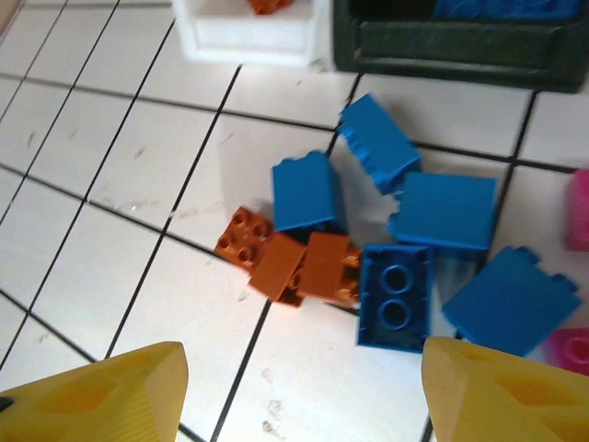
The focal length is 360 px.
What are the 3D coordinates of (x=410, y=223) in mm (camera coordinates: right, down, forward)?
(52, -1, 163)

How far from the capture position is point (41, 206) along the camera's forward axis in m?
0.327

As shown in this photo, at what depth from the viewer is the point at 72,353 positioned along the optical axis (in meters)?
0.261

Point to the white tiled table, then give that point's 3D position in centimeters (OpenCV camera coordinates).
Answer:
(110, 184), at (-15.2, -3.3, 30.0)

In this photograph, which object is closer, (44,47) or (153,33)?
(153,33)

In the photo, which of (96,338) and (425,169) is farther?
(96,338)

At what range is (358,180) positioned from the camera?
0.702ft

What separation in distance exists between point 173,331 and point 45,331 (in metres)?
0.124

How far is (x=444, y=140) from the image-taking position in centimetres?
20.1

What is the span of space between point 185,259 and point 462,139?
186 mm

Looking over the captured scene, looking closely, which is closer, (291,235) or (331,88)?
(291,235)

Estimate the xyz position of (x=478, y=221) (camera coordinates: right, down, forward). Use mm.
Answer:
(78, -1, 152)

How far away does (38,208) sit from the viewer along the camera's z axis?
32.9 cm

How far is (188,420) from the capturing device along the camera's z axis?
210mm

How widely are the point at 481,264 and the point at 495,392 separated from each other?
4.98 inches

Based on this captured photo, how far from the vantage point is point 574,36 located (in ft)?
0.480

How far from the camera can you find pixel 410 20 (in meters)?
0.179

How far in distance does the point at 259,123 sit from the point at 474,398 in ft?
0.736
